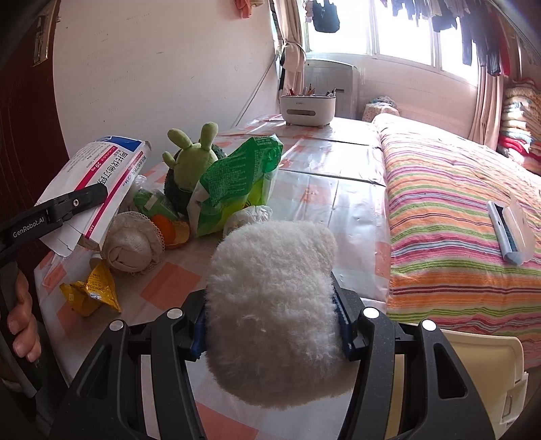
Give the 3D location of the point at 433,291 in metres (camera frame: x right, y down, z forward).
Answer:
(0.190, 0.080, 0.178)

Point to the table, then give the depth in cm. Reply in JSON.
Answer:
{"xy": [338, 199], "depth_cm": 30.7}

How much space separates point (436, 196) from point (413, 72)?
2.45 metres

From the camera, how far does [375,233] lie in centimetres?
24.2

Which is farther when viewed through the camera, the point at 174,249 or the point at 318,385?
the point at 174,249

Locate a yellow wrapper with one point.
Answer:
(91,291)

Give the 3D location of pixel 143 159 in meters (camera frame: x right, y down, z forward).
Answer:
(-0.141, -0.070, 0.191)

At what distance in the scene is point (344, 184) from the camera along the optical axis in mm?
346

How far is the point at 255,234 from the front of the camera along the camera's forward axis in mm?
102

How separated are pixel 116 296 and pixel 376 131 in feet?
2.88

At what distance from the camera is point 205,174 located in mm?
214

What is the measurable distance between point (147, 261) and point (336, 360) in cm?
21.7

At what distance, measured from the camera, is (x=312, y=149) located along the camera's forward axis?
1.639 feet

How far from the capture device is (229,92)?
0.95 m

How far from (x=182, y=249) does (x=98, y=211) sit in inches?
4.76

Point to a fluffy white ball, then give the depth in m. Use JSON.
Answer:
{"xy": [274, 304], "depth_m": 0.075}

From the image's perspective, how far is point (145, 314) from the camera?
0.548 ft

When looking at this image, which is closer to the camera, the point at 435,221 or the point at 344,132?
the point at 435,221

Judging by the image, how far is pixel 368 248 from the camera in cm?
22.2
